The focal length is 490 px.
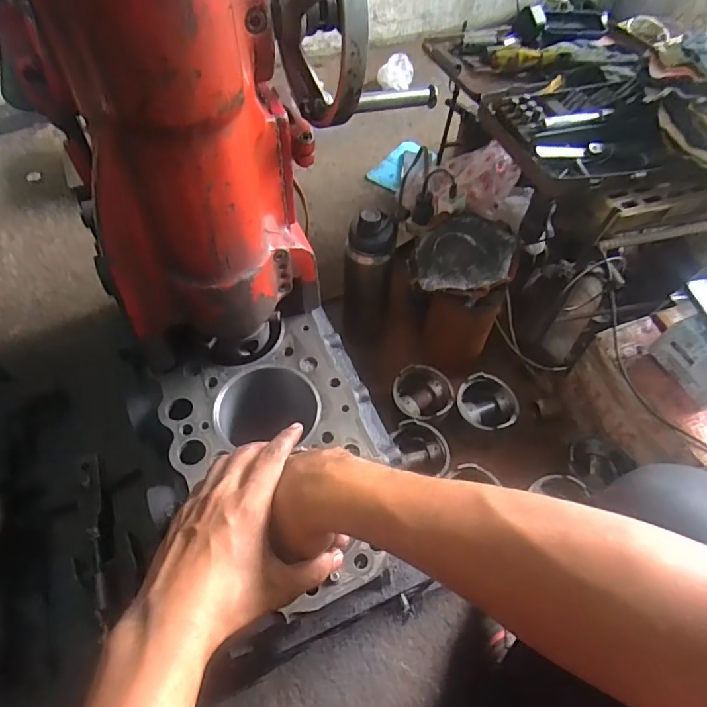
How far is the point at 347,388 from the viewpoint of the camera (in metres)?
0.497

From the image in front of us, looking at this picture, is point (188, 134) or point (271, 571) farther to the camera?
point (271, 571)

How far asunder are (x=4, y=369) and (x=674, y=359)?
976mm

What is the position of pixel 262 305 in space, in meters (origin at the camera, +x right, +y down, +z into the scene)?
(-0.081, -0.043, 0.439)

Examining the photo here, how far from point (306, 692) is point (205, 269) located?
0.541m

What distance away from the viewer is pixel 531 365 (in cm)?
83.6

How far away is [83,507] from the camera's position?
679 mm

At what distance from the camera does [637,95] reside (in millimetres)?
668

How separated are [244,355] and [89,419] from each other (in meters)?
0.451

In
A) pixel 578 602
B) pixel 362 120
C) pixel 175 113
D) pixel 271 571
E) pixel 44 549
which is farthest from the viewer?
pixel 362 120

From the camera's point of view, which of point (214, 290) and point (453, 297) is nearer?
point (214, 290)

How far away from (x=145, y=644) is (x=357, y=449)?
9.18 inches

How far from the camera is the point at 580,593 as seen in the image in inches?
8.71

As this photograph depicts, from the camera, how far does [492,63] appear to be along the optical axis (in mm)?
768

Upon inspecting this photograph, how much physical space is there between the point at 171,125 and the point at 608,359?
65.3cm

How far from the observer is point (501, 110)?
65.8 centimetres

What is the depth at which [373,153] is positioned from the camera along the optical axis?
124.5 centimetres

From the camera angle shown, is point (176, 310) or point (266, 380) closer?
point (176, 310)

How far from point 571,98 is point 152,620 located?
0.753m

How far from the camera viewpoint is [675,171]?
0.638 m

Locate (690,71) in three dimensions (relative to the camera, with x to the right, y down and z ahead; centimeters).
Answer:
(39.8, -33.2, 57.8)

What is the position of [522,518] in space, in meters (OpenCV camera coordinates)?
(0.087, 0.085, 0.252)

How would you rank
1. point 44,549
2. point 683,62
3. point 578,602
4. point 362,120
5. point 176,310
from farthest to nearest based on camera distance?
point 362,120 > point 44,549 > point 683,62 > point 176,310 > point 578,602
